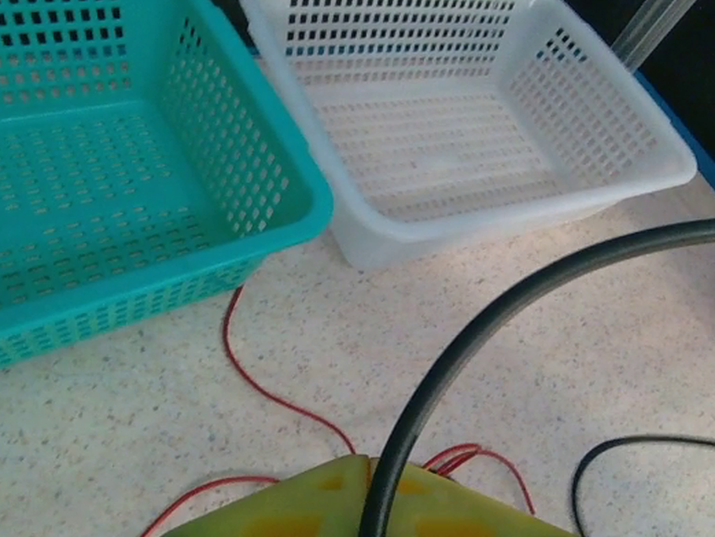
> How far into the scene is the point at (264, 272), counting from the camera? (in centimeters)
40.1 cm.
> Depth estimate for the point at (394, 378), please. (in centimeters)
38.5 cm.
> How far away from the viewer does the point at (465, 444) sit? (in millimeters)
370 mm.
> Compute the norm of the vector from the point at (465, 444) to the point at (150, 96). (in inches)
14.5 in.
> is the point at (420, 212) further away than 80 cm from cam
Nope.
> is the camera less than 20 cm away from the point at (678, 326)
Nope.
